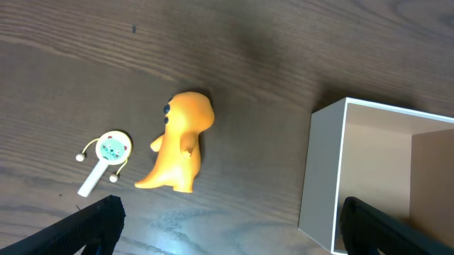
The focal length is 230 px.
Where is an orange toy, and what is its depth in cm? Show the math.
Location: (188, 110)
Opposite edges: (164, 184), (195, 93)
Size in the image = √((195 - 164)² + (184 - 93)²) = 96 px
Physical size ≈ 12.8 cm
Distance = focal length × physical size / size in the image = 230 × 12.8 / 96 = 30.7 cm
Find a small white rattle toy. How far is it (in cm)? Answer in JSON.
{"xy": [114, 144], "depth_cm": 34.2}
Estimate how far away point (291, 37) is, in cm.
40.3
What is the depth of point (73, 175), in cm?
33.7
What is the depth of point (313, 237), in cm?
29.8
